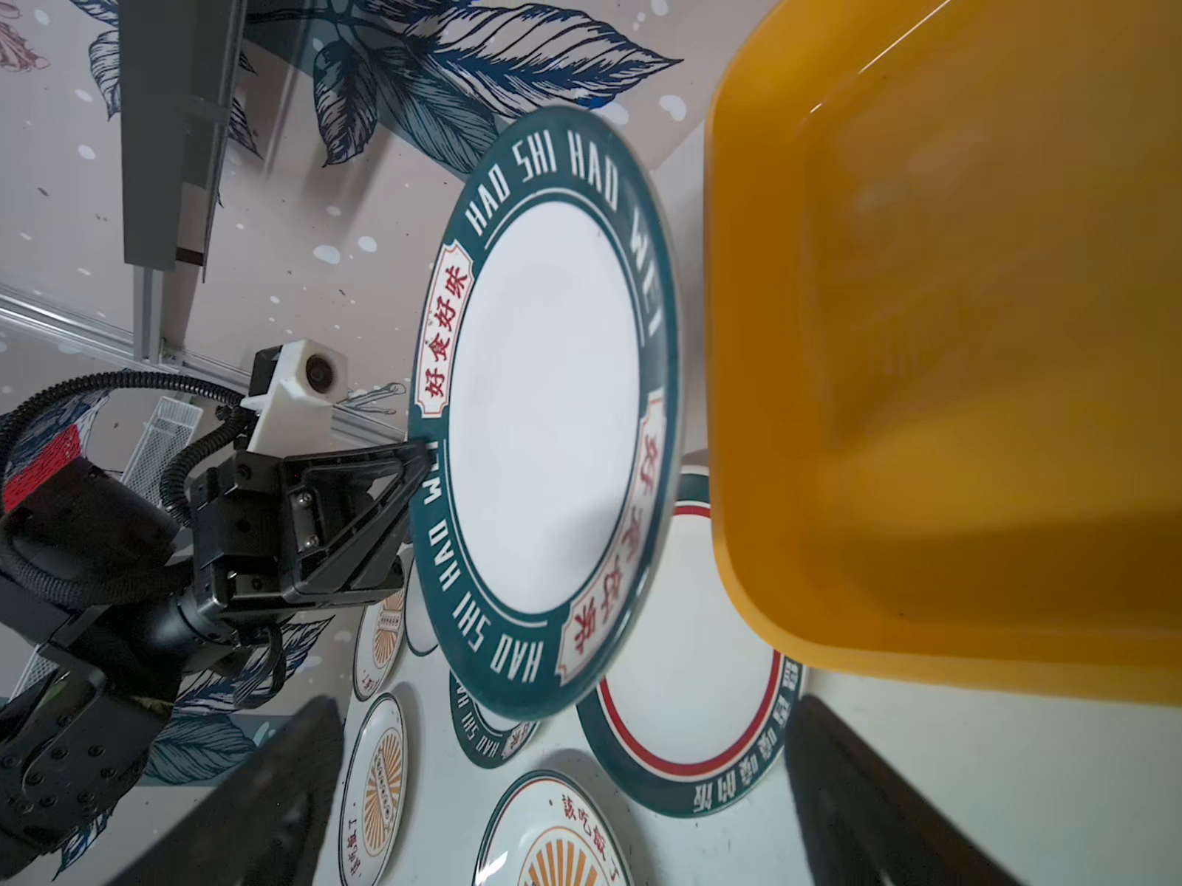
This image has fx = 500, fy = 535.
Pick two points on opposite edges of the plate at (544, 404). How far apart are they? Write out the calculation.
Physical size ~ 15.7 cm
Opposite edges: (532, 719), (556, 107)
Apparent size = sqrt((556 - 532)**2 + (719 - 107)**2) = 612 px
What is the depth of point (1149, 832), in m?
0.15
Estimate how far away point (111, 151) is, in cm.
54.1
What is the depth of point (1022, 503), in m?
0.19
